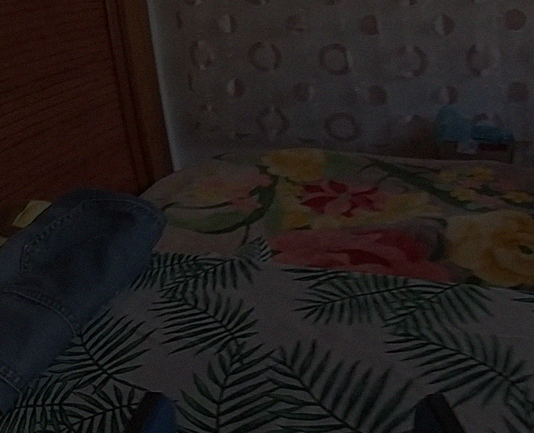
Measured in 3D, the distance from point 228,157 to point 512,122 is 1.18 metres.
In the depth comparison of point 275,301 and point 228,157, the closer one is point 275,301.
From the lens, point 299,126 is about 2.12 metres away.
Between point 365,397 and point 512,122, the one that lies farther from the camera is point 512,122.
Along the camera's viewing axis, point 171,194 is 1.23 metres out.
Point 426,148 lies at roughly 1.97 metres from the camera.
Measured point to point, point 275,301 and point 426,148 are 1.73 metres apart.
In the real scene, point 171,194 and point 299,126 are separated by 1.03 metres, point to point.
